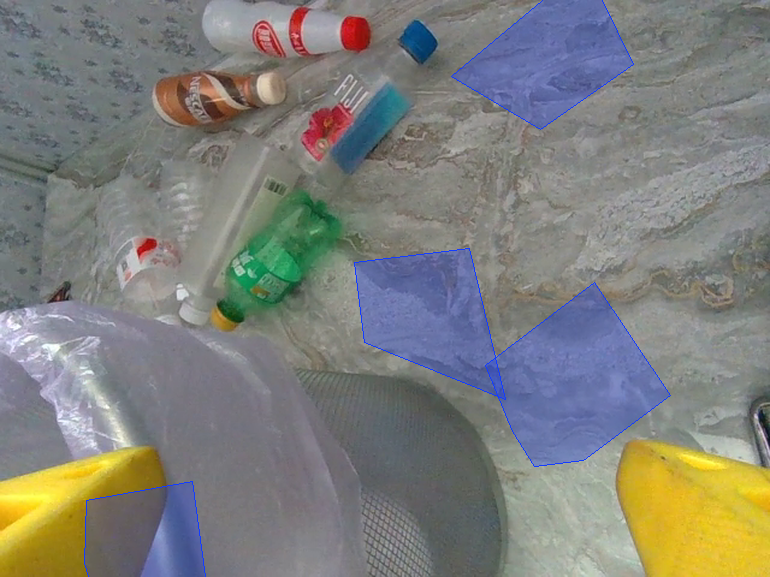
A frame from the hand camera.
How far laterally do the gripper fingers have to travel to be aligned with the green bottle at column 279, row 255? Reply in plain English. The off-center distance of the green bottle at column 279, row 255 from the gripper centerline is 0.097 m to the left.
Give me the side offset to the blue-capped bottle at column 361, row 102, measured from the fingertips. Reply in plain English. To be in line with the blue-capped bottle at column 361, row 102, the fingertips should slide 0.021 m to the left.
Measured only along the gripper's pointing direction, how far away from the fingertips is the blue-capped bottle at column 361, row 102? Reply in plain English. The axial distance from the jaws to the blue-capped bottle at column 361, row 102 is 0.362 m.
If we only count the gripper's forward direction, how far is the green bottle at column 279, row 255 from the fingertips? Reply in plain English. Looking down the gripper's axis, the fingertips are behind the green bottle at column 279, row 255 by 0.331 m.
